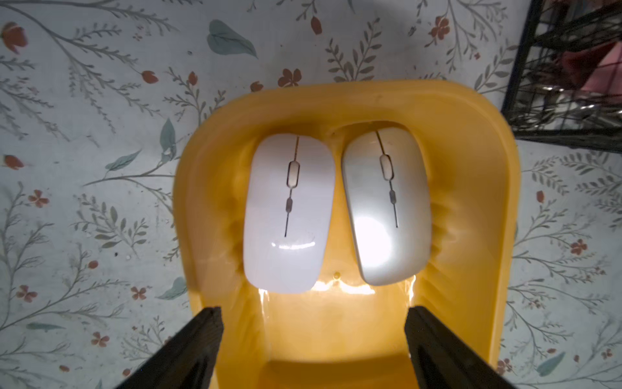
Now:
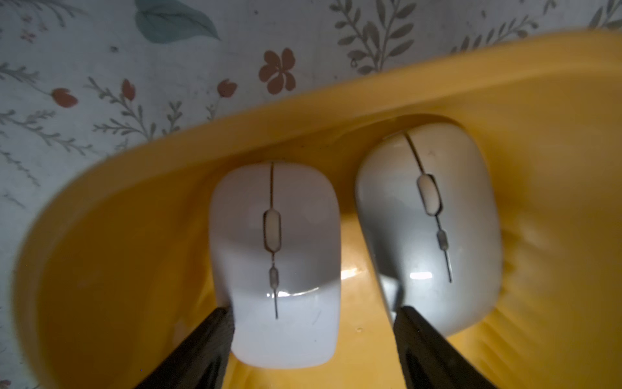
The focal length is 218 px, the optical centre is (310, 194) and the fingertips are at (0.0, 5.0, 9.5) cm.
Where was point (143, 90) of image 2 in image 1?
[202, 80]
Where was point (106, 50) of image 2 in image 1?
[184, 52]
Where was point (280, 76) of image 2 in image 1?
[291, 84]
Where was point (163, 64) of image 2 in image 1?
[218, 67]
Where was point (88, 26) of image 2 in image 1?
[177, 37]
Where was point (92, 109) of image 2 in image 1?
[166, 87]
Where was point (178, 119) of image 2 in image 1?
[221, 101]
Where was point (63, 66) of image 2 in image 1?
[154, 58]
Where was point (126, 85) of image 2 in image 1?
[192, 75]
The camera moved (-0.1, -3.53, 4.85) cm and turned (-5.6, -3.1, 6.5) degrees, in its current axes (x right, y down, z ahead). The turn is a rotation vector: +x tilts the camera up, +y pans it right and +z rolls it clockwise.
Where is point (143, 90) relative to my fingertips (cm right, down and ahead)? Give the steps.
Same point in image 1: (202, 80)
Lens distortion: small
Corrected for the turn = (202, 80) rotated by (5.6, 3.1, -6.5) degrees = (197, 68)
Parallax in x = 197 - 143 = 54 px
Pixels from centre = 197 - 310 = -113 px
Depth = (focal length * move right - pixels from centre * move ahead) / parallax = (218 * (-0.1) - (-113) * 4.85) / 54 = (-21.8 - (-548.05)) / 54 = 526.25 / 54 = 9.7 cm
Right of the camera ~ -7.4 cm
Down from the camera ~ -4.4 cm
From the fingertips = (right, down, depth) - fingertips = (-7.4, -4.4, 9.7) - (0.0, 5.0, 9.5) = (-7.4, -9.4, 0.2) cm
Between the fingers? no
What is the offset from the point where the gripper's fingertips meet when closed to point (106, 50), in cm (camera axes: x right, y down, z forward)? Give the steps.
Same point in image 1: (184, 52)
Lens distortion: small
Corrected for the turn = (184, 52) rotated by (5.6, 3.1, -6.5) degrees = (175, 40)
Parallax in x = 175 - 106 = 69 px
Pixels from centre = 175 - 310 = -135 px
Depth = (focal length * move right - pixels from centre * move ahead) / parallax = (218 * (-0.1) - (-135) * 4.85) / 69 = (-21.8 - (-654.75)) / 69 = 632.95 / 69 = 9.2 cm
Right of the camera ~ -8.6 cm
Down from the camera ~ -5.7 cm
From the fingertips = (right, down, depth) - fingertips = (-8.6, -5.7, 9.2) - (0.0, 5.0, 9.5) = (-8.6, -10.7, -0.3) cm
Between the fingers? no
